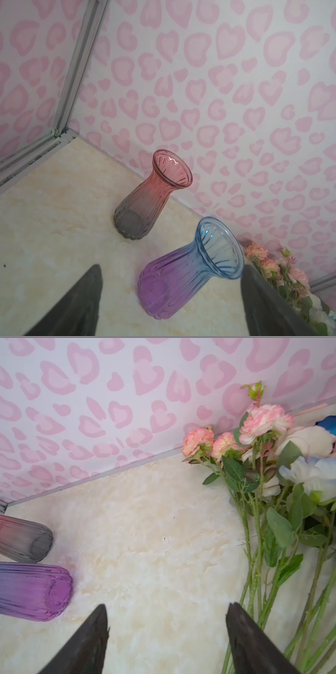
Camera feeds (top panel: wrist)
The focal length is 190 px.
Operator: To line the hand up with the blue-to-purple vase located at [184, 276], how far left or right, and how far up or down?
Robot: Right by 0.029 meters / down by 0.218 meters
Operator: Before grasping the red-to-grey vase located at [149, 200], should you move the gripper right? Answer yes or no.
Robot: No
